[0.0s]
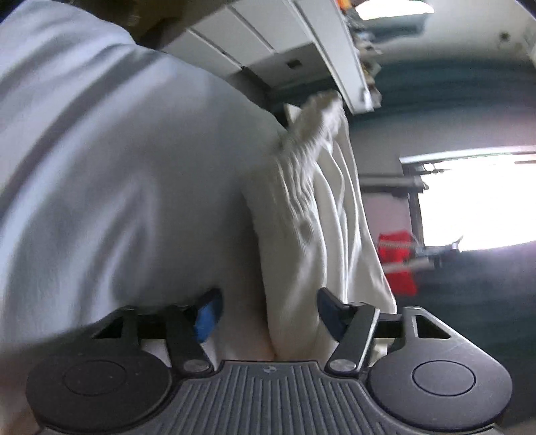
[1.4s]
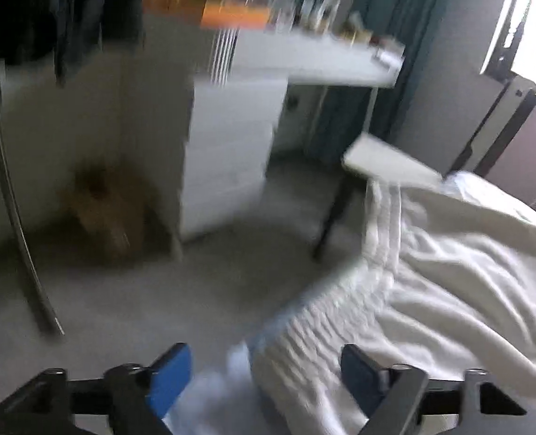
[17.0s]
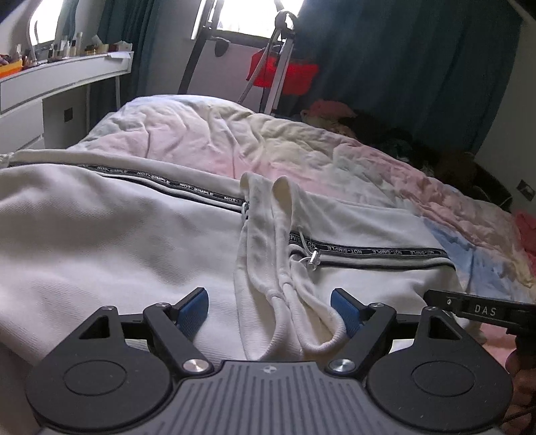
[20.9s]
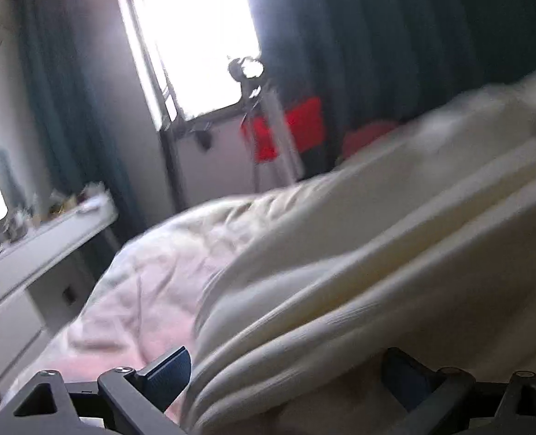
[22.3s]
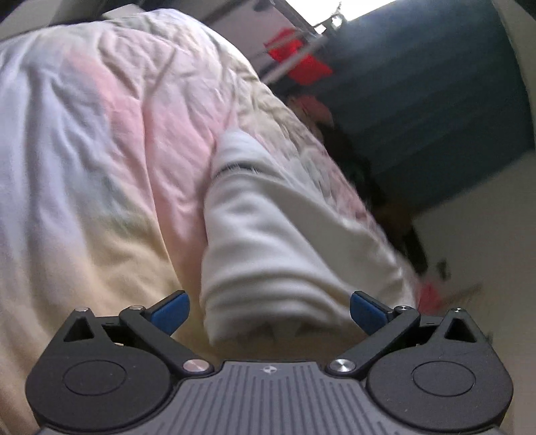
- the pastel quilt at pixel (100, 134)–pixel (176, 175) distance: 9 cm
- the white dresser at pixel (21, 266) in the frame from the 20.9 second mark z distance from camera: 106 cm
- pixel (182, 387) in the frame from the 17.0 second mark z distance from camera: 5 cm
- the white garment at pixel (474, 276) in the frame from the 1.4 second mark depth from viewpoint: 34 cm
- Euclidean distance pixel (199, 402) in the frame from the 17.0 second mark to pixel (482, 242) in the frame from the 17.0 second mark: 72 cm
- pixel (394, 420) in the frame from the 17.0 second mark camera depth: 4 cm
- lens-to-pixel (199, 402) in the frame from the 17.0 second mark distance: 5 cm
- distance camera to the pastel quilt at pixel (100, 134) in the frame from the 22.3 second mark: 18 cm
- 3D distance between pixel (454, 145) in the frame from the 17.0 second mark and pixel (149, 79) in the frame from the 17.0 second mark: 251 cm
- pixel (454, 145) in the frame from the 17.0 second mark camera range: 159 cm
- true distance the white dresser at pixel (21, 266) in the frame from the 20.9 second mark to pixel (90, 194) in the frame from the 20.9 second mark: 73 cm
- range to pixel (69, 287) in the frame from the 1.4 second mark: 102 cm
